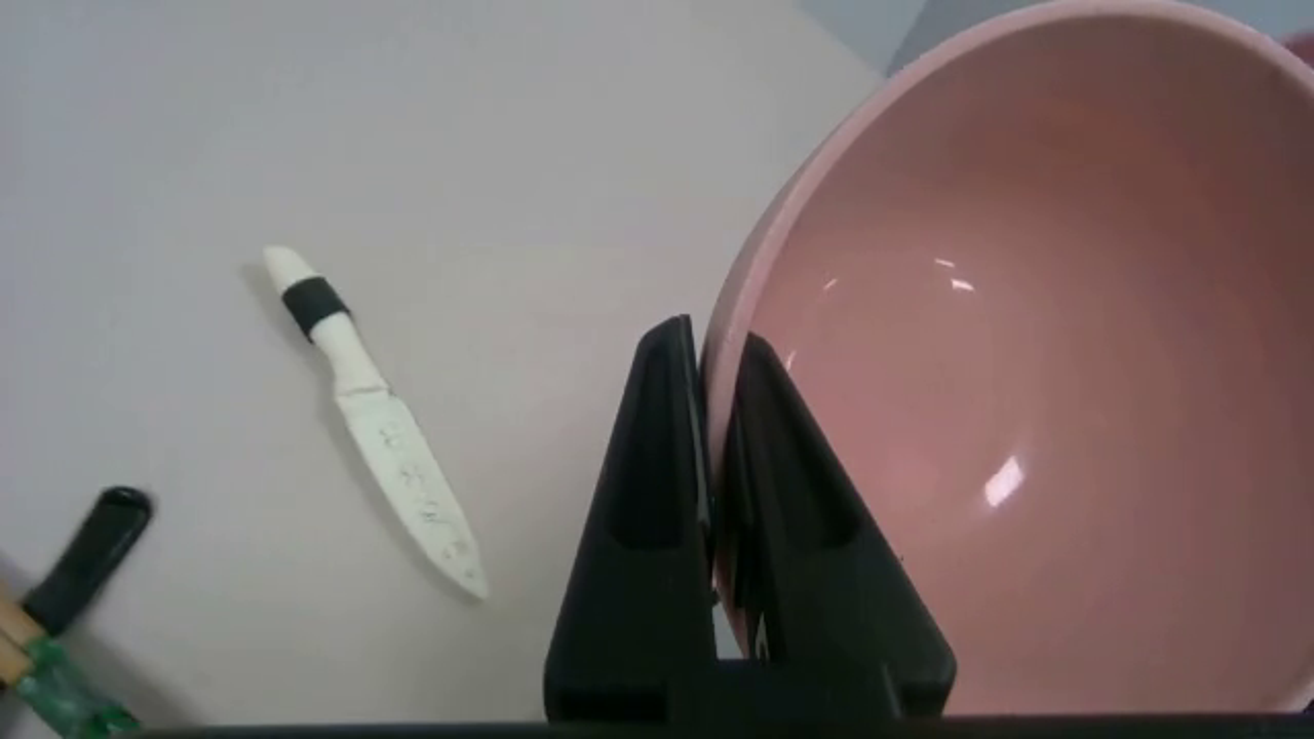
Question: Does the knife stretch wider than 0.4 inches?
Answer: Yes.

